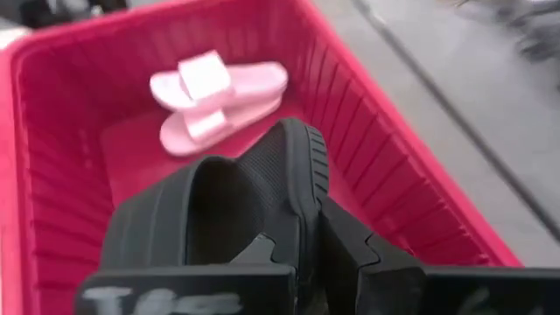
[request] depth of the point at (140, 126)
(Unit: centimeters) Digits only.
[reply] 56.1
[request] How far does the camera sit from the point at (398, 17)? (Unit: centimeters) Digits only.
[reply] 221.6
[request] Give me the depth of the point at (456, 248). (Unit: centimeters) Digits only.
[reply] 32.2
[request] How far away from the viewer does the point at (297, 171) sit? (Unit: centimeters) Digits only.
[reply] 11.1
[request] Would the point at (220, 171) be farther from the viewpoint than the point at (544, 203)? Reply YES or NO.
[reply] NO
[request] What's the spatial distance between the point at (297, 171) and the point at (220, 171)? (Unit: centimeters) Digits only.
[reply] 5.7
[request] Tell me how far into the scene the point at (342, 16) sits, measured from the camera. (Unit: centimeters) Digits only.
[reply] 217.7
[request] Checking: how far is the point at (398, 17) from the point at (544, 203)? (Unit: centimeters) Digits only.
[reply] 159.7
